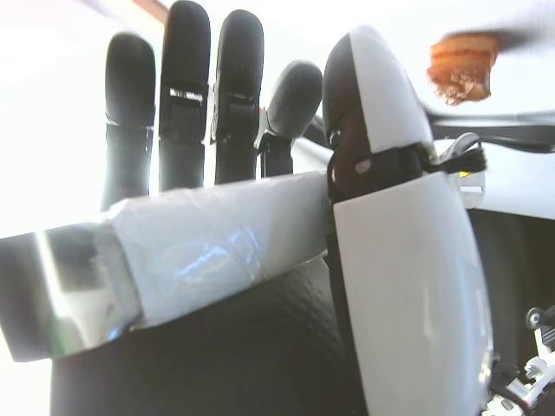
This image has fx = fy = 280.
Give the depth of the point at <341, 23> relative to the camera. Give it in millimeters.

193 mm.

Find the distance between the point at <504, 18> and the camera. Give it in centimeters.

15 cm.

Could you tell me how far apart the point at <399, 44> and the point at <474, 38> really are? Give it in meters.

0.05 m.

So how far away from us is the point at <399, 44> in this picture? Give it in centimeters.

20 cm.

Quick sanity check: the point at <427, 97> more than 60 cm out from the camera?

Nope.

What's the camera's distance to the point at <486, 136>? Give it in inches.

10 in.

